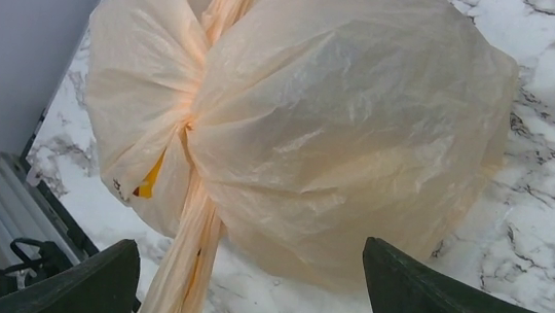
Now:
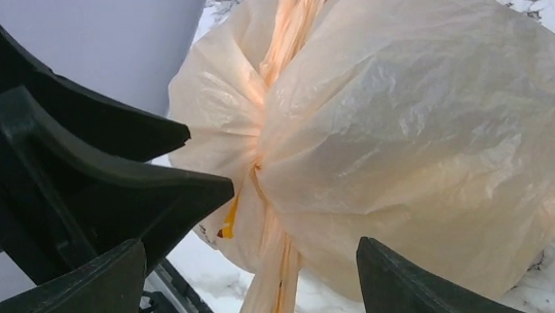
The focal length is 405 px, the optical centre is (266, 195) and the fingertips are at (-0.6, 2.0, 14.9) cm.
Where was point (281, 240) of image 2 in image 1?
[204, 207]
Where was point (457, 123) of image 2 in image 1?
[401, 115]
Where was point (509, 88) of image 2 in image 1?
[450, 89]
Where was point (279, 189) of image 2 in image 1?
[211, 154]
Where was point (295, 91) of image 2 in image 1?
[243, 53]
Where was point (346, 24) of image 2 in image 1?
out of view
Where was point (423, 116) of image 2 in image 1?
[371, 104]
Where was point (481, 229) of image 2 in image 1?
[405, 219]
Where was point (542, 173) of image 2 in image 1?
[463, 174]
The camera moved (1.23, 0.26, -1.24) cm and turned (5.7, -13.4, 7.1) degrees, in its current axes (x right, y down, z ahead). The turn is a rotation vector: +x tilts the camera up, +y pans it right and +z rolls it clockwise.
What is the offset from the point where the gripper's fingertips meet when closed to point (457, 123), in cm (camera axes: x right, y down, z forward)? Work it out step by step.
In image 1: (401, 115)
Lens distortion: small
With the camera's turn undone = (401, 115) rotated by (-5.7, 13.4, -7.1) degrees = (504, 126)
Shift in x = 504 - 457 = 47 px
Pixels from centre = 504 - 266 = 238 px
Depth = (focal length × move right - pixels from centre × move ahead) / shift = (405 × 1.23 - 238 × (-1.24)) / 47 = (498.15 - (-295.12)) / 47 = 793.27 / 47 = 16.9 cm
Right of the camera = (x - centre x) × depth / focal length = (457 - 266) × 16.9 / 405 = 8.0 cm
Down from the camera = (y - centre y) × depth / focal length = (123 - 195) × 16.9 / 405 = -3.0 cm
Offset = (right, down, depth) - fingertips = (8.0, -3.0, 16.9) - (-0.6, 2.0, 14.9) = (8.6, -5.0, 2.0) cm
Between the fingers? no
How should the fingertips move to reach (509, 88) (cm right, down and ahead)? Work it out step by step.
In image 1: (450, 89)
Lens distortion: small
With the camera's turn undone = (450, 89) rotated by (-5.7, 13.4, -7.1) degrees = (558, 88)
Shift in x = 558 - 509 = 49 px
Pixels from centre = 558 - 266 = 292 px
Depth = (focal length × move right - pixels from centre × move ahead) / shift = (405 × 1.23 - 292 × (-1.24)) / 49 = (498.15 - (-362.08)) / 49 = 860.23 / 49 = 17.6 cm
Right of the camera = (x - centre x) × depth / focal length = (509 - 266) × 17.6 / 405 = 10.6 cm
Down from the camera = (y - centre y) × depth / focal length = (88 - 195) × 17.6 / 405 = -4.6 cm
Offset = (right, down, depth) - fingertips = (10.6, -4.6, 17.6) - (-0.6, 2.0, 14.9) = (11.2, -6.6, 2.7) cm
Between the fingers? no
